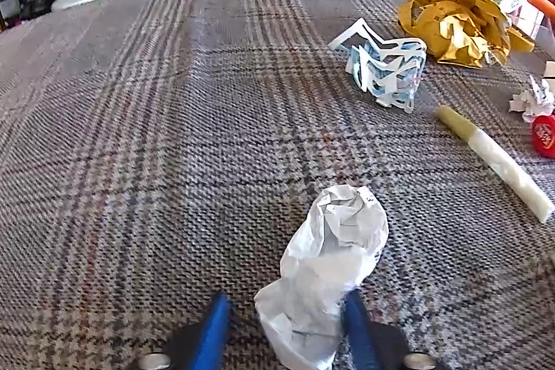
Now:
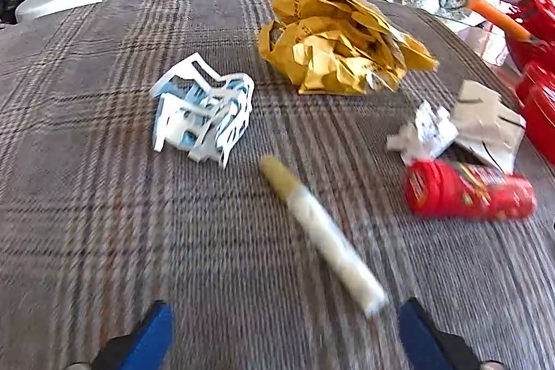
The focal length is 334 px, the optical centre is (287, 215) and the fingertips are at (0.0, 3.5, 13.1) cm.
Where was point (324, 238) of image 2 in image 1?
[506, 166]
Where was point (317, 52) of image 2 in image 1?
[457, 29]
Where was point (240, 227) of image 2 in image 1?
[442, 158]
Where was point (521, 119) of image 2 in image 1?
out of view
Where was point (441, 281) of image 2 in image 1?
out of view
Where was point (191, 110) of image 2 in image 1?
[373, 64]
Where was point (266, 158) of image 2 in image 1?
[439, 108]
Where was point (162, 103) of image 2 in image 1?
[355, 54]
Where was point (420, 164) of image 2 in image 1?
[545, 118]
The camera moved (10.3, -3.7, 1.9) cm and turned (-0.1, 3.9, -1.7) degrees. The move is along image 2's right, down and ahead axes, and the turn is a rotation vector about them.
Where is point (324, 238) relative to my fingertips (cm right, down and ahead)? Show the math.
Match in image 1: (506, 166)
Lens distortion: too large to triangulate
Estimated depth ≈ 15.8 cm
Right of the camera = (x − centre x) × depth / focal length = (324 − 287) × 15.8 / 334 = 1.8 cm
Down from the camera = (y − centre y) × depth / focal length = (238 − 215) × 15.8 / 334 = 1.1 cm
Offset = (right, down, depth) − fingertips = (1.8, 1.1, 15.8) − (0.0, 3.5, 13.1) = (1.8, -2.4, 2.7) cm
Between the fingers? no
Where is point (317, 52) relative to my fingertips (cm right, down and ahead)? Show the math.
Match in image 1: (457, 29)
Lens distortion: too large to triangulate
Estimated depth ≈ 19.8 cm
Right of the camera ≈ 1.9 cm
Down from the camera ≈ -10.6 cm
Offset = (right, down, depth) − fingertips = (1.9, -10.6, 19.8) − (0.0, 3.5, 13.1) = (1.9, -14.1, 6.7) cm
Between the fingers? no
